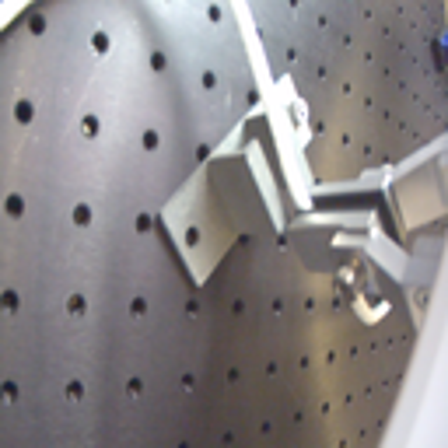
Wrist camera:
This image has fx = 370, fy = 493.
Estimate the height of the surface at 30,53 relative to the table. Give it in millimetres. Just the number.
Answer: 0
